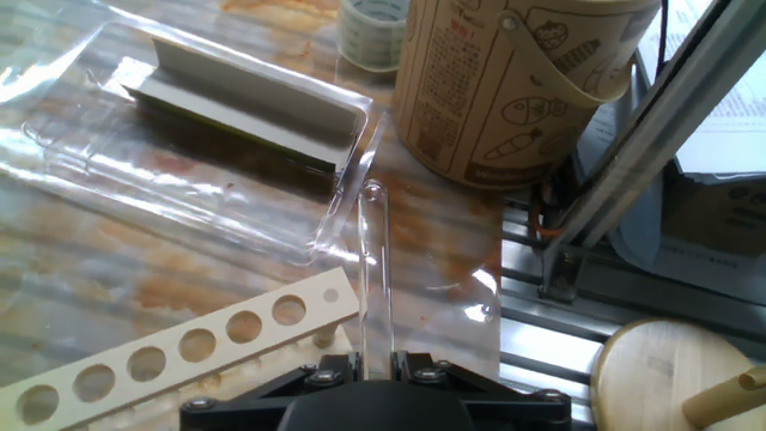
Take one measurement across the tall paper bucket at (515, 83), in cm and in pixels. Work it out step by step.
Real size ≈ 20.6 cm
Edge pixels: (394, 95), (620, 95)
Size in the image = 620 - 394 = 226 px
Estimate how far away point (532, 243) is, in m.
0.514
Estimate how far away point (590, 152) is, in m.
0.559
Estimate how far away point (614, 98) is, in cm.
46.0
